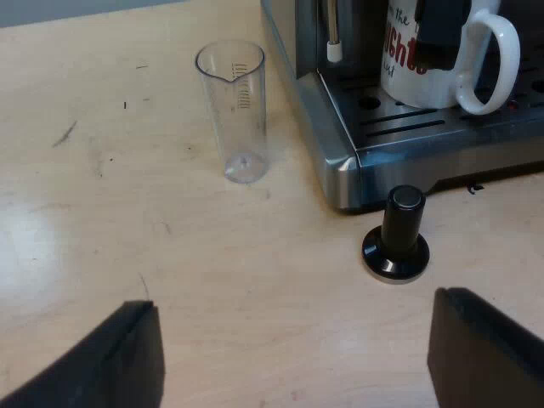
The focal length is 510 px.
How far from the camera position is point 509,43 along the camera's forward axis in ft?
1.127

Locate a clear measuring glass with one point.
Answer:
(231,110)

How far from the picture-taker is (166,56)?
587 millimetres

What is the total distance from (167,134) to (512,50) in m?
0.306

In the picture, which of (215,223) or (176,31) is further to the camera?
(176,31)

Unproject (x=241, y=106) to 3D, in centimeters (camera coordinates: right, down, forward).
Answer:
(-2.7, -8.2, 38.3)

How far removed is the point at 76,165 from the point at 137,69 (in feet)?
0.505

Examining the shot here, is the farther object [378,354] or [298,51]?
[298,51]

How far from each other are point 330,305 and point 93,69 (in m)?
0.390

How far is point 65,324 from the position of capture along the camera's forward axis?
36.8 centimetres

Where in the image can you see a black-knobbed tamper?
[396,236]

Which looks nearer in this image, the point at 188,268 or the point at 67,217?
the point at 188,268

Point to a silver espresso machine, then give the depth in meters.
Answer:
(336,157), 0.393 meters

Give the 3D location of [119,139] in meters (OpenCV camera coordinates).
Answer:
(-0.152, -0.074, 0.495)

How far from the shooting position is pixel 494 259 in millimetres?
390

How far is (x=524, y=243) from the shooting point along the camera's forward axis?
39.9 cm

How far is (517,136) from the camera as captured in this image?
40.3 cm

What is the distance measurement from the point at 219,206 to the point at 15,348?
0.182m

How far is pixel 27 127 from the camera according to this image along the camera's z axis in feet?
1.684

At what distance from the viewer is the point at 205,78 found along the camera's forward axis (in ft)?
1.206
